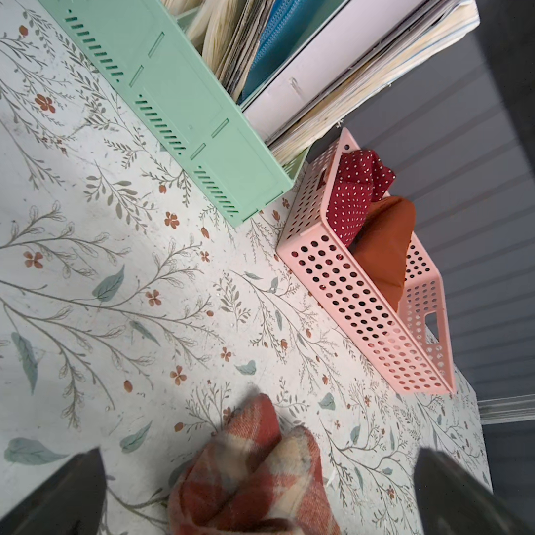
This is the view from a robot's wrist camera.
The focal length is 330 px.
**Should a person facing the camera turn left to look at the pink basket at (x=389, y=335)?**
yes

**Which image direction, left or right, takes a centred tool toward the pink basket at (x=389, y=335)?**
right

